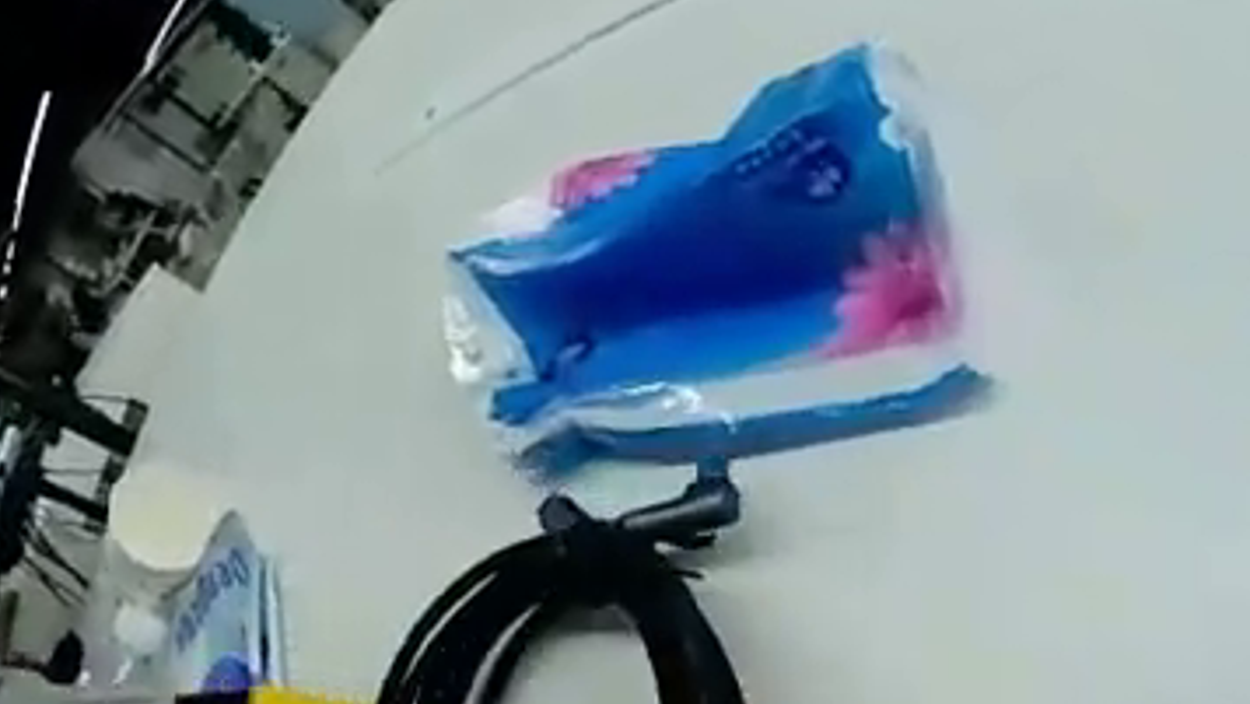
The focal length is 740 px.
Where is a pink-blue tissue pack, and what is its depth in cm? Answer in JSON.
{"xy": [747, 292], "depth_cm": 17.4}
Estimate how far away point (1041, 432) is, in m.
0.125
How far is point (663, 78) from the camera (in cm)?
26.7
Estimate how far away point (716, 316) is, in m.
0.179
